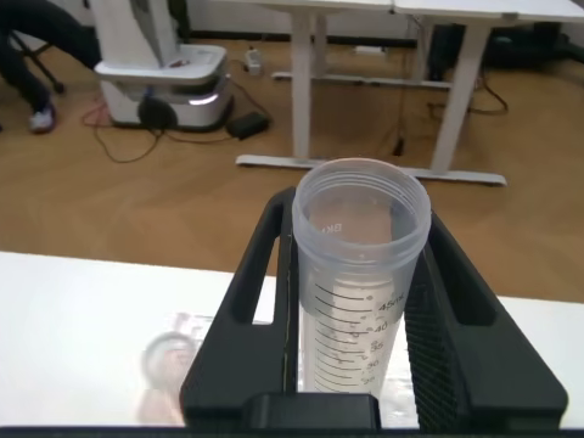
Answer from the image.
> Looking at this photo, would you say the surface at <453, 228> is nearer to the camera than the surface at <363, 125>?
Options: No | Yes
Yes
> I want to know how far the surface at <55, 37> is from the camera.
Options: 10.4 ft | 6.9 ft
6.9 ft
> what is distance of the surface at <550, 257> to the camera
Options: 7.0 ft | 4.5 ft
4.5 ft
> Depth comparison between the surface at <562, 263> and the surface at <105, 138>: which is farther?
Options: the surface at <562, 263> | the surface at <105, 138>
the surface at <105, 138>
